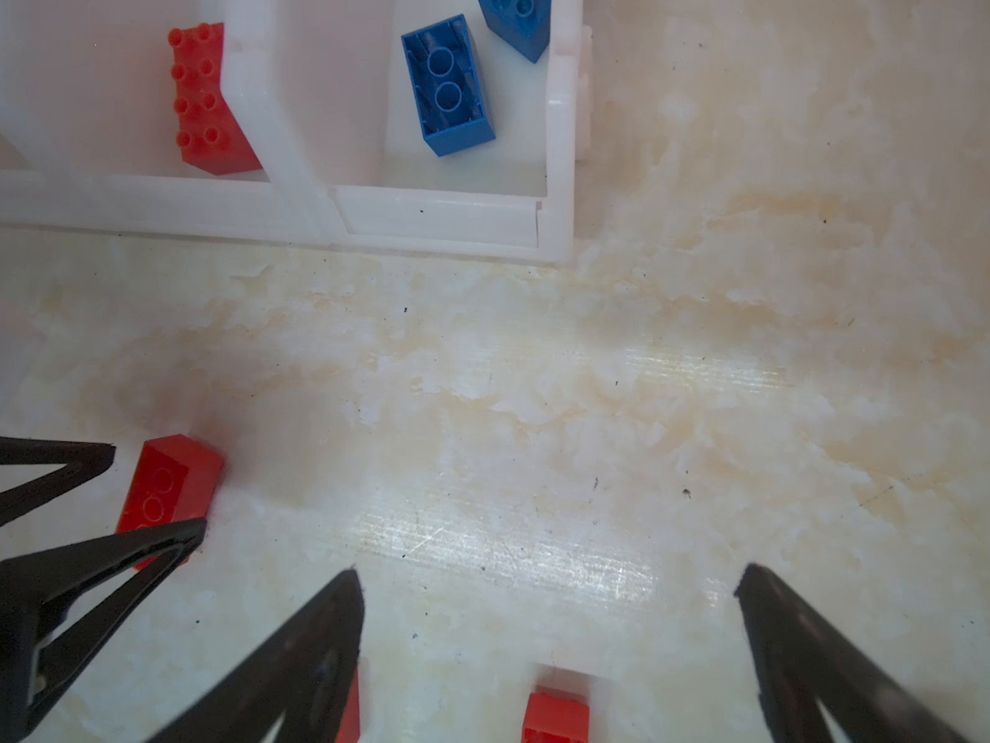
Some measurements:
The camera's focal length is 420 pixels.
In the wrist camera image, the vertical offset of the blue brick at pixel (440, 60) from the gripper's pointing line is 116 millimeters up.
The camera is separated from the blue brick at pixel (440, 60) by 200 millimeters.
The left-right offset of the blue brick at pixel (440, 60) with respect to the end effector is 49 millimeters to the left.
